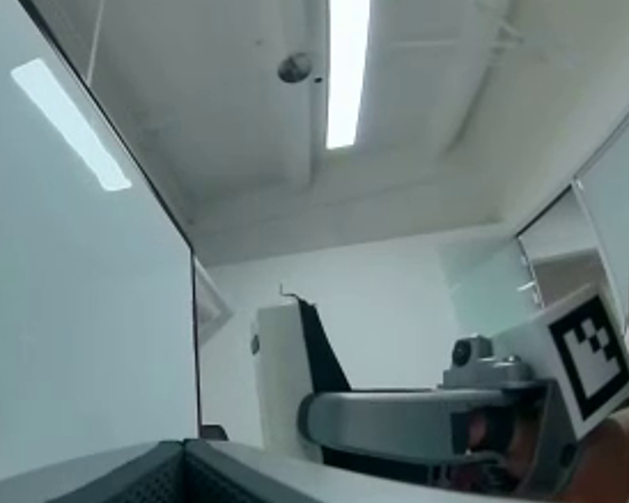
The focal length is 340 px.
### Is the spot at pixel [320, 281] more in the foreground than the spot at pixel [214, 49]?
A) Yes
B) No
B

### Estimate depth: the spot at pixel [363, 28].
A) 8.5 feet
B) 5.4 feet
B

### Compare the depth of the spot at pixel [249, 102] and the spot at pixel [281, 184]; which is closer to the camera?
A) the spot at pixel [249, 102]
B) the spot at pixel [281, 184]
A

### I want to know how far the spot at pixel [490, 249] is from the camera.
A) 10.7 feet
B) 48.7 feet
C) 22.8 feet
A

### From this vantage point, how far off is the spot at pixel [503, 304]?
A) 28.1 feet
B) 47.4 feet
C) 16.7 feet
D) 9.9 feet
D

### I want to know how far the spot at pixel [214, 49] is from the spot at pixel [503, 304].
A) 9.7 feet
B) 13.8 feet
A

